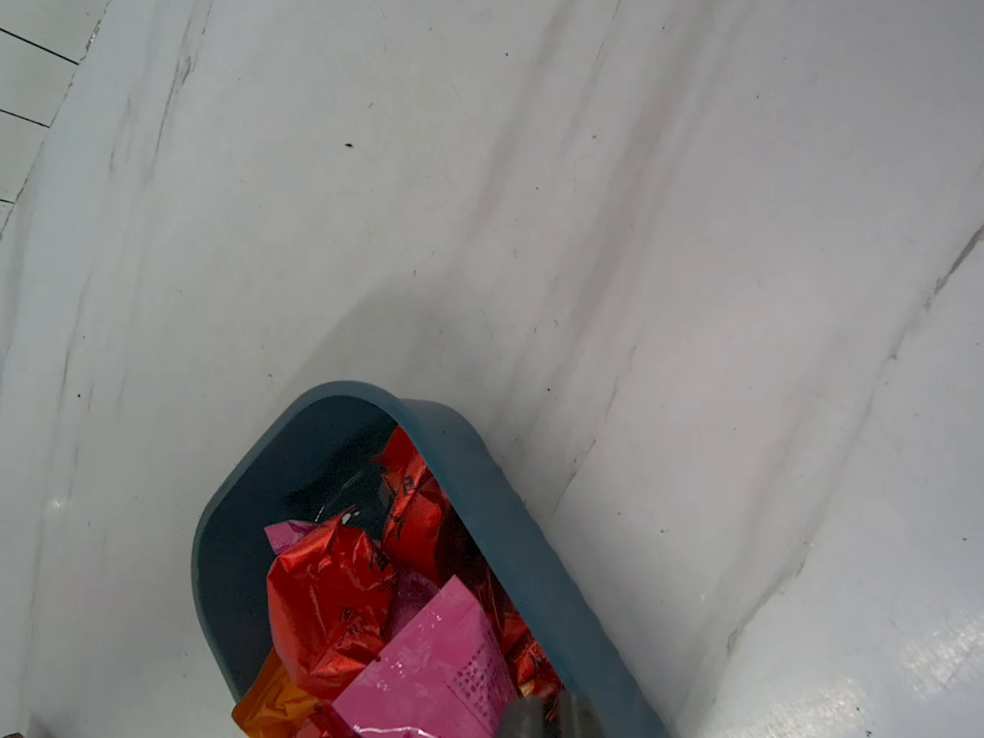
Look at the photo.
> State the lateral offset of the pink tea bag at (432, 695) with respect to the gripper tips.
Roughly 4.2 cm to the left.
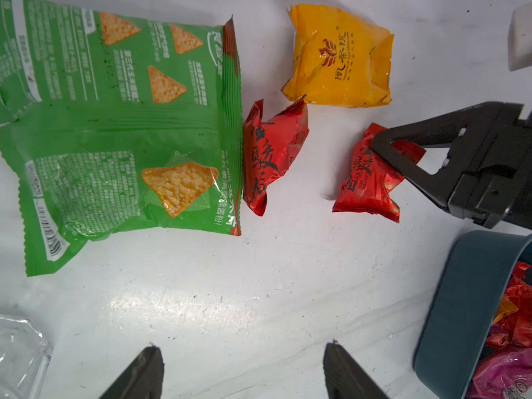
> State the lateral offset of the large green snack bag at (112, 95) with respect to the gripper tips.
Roughly 5.7 cm to the left.
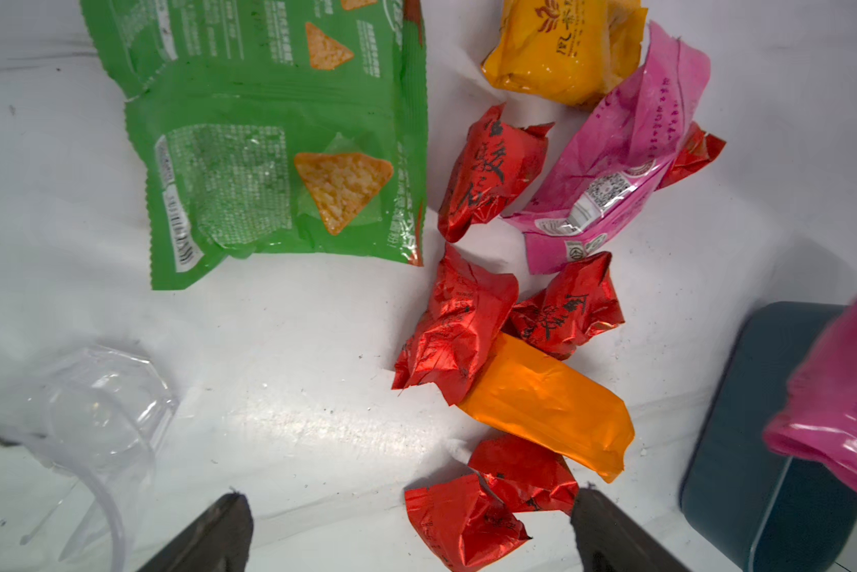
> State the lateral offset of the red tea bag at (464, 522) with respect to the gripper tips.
Roughly 4.4 cm to the right.
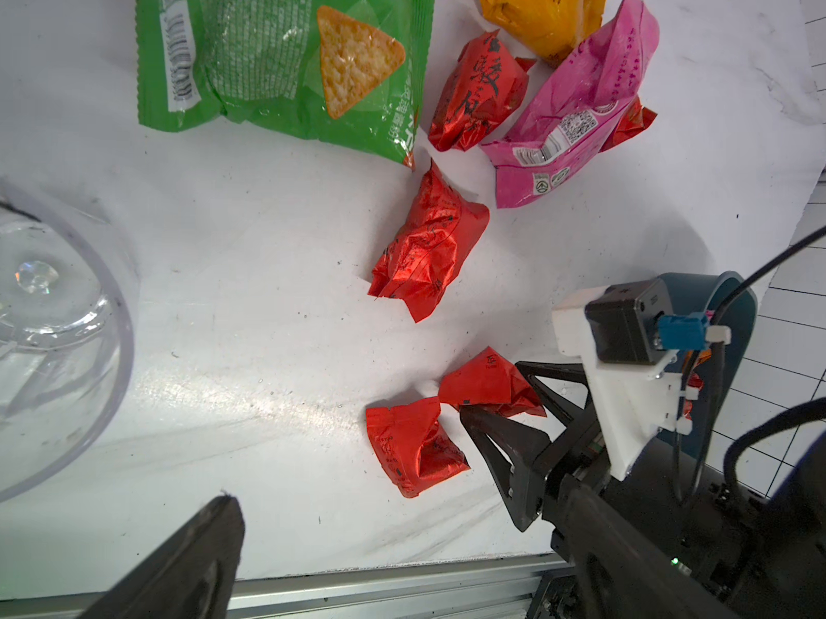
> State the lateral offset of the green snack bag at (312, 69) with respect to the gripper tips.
Roughly 3.3 cm to the left.
